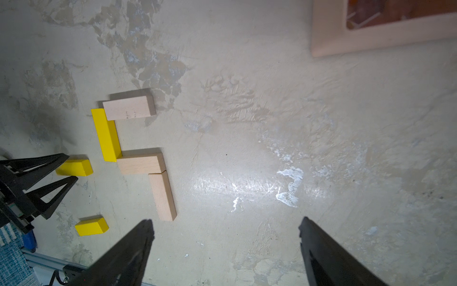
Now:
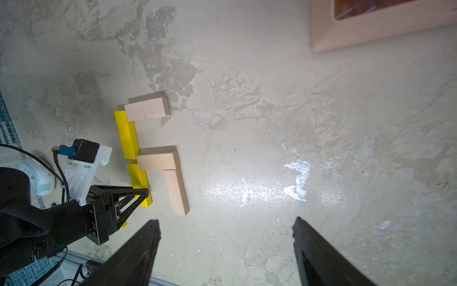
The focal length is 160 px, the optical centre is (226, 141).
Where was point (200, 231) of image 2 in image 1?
[188, 235]
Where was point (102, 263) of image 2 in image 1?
[82, 267]
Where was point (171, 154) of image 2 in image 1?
[155, 157]
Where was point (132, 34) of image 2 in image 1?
[111, 21]
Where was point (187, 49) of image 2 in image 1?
[175, 43]
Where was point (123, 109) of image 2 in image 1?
[101, 106]
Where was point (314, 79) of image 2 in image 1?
[311, 85]
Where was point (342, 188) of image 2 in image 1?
[333, 196]
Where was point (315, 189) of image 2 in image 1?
[307, 196]
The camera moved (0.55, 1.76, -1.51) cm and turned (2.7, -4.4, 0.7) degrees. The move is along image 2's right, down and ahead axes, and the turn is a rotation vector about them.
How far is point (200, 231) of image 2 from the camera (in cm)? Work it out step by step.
In image 1: (188, 235)
Lens distortion: small, but non-square pixels can throw off triangulation
Depth ~ 31.7 cm
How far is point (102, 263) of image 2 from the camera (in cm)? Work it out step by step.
In image 1: (82, 267)
Lens distortion: small, but non-square pixels can throw off triangulation
Depth ~ 45.8 cm
